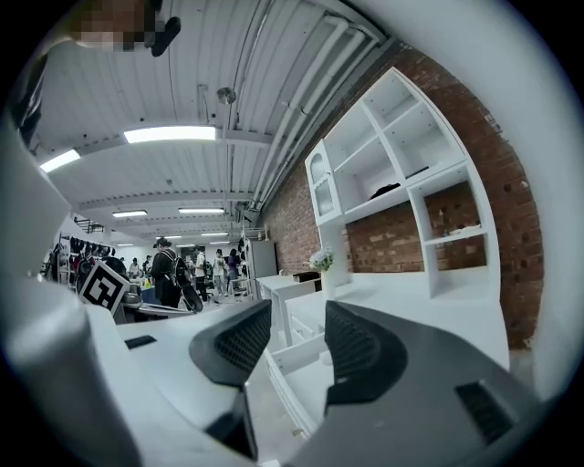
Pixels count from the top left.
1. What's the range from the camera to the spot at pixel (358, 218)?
99.3 cm
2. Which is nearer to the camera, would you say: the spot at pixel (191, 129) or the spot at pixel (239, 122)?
The spot at pixel (191, 129)
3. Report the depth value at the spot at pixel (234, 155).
206.2 cm
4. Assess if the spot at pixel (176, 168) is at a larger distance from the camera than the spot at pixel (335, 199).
Yes
